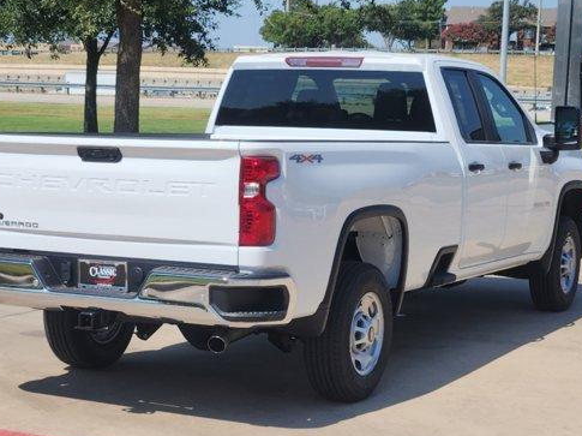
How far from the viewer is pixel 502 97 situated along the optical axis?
31.0 feet

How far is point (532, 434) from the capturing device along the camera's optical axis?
263 inches

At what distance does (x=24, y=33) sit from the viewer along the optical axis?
2690cm

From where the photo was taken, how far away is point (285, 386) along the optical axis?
7728 millimetres

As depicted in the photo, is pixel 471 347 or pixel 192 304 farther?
pixel 471 347

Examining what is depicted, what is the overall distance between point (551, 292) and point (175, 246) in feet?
15.5

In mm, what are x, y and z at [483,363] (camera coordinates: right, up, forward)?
(1311, -992, 8428)

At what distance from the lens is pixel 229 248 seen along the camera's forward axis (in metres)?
6.31

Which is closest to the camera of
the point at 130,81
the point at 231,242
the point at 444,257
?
the point at 231,242

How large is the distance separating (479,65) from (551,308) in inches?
92.6

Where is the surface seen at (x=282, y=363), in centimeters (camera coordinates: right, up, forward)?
(-6, -99, 842)

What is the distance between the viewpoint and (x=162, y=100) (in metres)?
69.9

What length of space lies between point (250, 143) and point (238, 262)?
1.99 feet

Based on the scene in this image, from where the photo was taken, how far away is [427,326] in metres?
9.80

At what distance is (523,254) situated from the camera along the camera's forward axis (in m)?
9.62

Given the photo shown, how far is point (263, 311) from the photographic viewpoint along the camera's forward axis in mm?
6357

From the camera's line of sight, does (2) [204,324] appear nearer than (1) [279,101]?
Yes

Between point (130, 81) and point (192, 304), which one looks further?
point (130, 81)

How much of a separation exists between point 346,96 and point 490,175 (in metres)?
1.17

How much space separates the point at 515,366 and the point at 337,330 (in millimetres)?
1914

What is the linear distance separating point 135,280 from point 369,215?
143cm

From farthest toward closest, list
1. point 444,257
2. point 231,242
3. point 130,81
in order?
point 130,81
point 444,257
point 231,242

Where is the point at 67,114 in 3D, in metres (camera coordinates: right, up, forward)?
(-9.50, 4.39, 52.61)
